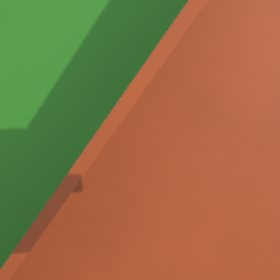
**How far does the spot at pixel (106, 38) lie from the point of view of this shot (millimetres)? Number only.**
210

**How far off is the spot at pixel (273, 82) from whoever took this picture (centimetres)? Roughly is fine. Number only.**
20

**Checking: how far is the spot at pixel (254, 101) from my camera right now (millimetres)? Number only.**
205

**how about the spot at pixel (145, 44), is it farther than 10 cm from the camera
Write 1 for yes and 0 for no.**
1

